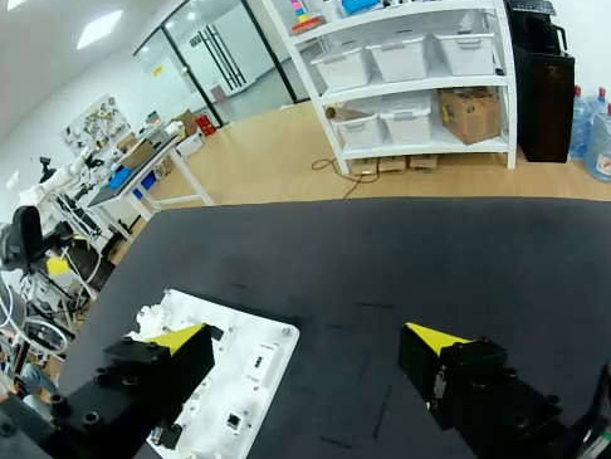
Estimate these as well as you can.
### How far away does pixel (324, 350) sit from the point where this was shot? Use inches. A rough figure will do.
11 in

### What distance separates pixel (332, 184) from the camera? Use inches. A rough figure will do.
65 in

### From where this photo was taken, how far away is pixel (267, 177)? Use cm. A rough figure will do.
203 cm

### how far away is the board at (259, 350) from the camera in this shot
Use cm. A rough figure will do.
27 cm

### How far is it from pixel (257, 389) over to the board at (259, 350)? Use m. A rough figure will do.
0.05 m

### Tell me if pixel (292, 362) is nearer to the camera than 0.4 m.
Yes

